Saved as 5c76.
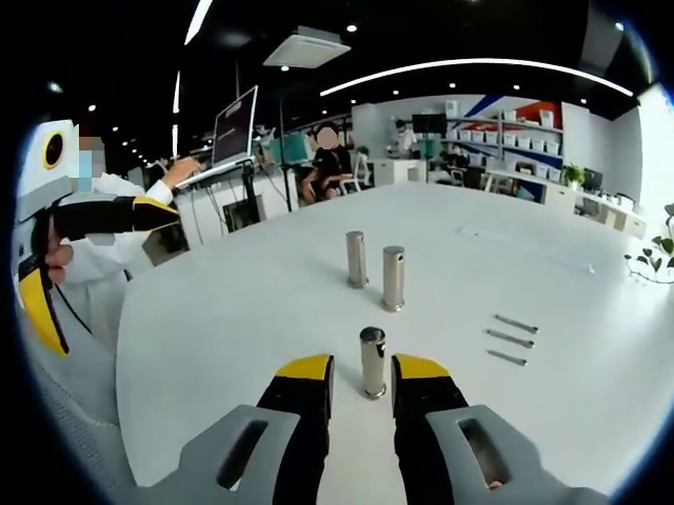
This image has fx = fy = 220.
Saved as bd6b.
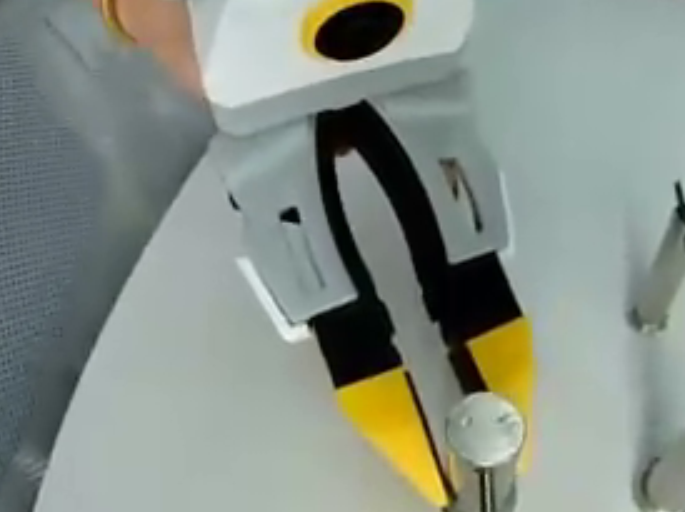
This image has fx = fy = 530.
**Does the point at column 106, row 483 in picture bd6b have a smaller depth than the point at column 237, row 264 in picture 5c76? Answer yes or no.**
yes

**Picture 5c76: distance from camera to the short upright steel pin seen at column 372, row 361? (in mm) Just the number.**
114

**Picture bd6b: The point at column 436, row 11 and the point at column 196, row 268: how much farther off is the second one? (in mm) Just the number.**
144

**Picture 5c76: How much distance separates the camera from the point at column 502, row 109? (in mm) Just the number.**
3330

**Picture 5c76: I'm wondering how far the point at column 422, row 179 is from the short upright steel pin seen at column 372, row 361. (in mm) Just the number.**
3976

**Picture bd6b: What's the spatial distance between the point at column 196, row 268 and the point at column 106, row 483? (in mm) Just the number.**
114

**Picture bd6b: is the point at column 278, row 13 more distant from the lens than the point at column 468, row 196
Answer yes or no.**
no

